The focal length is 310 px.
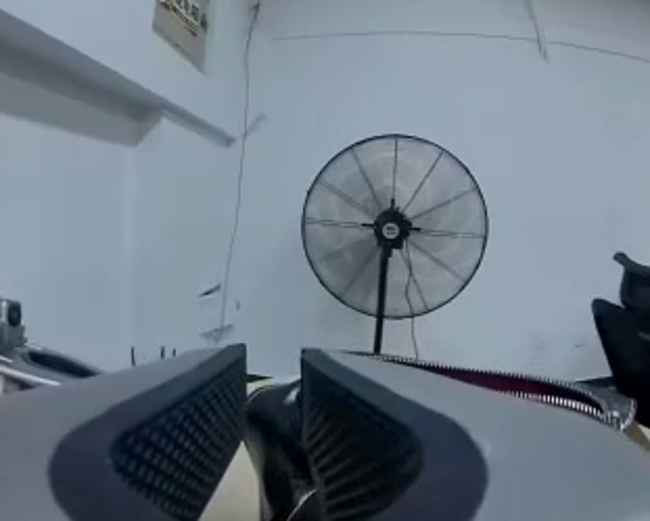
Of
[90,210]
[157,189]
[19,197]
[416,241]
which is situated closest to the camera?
[19,197]

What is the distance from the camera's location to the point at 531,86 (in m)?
1.487

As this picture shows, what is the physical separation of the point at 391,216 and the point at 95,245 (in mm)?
1128

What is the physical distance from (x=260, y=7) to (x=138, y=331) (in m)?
1.848

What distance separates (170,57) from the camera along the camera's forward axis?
83.9 cm

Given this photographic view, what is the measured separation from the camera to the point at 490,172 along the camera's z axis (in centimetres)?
158.3

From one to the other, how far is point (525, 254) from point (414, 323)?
0.711 meters

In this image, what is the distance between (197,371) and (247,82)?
182.4 cm

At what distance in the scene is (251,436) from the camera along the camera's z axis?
17.8 cm

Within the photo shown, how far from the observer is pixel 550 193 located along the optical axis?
1.583 m

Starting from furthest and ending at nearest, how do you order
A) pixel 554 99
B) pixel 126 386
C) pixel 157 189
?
pixel 554 99, pixel 157 189, pixel 126 386

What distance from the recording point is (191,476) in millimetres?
82

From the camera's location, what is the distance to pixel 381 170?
128.3cm

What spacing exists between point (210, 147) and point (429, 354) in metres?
1.588

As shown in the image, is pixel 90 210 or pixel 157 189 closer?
pixel 90 210

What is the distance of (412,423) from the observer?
0.074 metres

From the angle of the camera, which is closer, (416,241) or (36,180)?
(36,180)

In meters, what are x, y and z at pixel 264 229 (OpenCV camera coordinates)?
(-0.326, -0.166, 1.678)

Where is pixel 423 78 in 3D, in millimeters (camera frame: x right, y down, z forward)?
(564, -955, 1517)

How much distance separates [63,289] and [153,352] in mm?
488

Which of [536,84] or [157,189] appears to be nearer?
[157,189]

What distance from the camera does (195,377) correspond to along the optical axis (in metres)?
0.089

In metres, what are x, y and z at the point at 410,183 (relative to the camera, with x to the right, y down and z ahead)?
(0.358, -0.309, 1.270)
